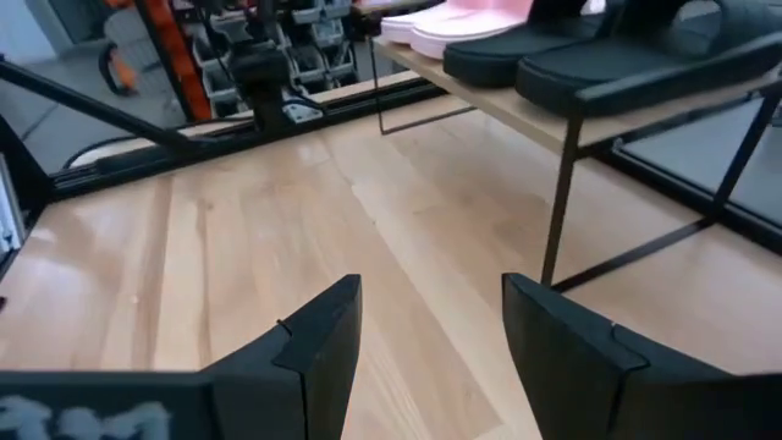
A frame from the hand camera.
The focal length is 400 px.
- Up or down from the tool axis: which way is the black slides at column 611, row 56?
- up
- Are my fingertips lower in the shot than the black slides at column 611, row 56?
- yes
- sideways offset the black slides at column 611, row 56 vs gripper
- right by 15 centimetres
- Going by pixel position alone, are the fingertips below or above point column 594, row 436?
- above
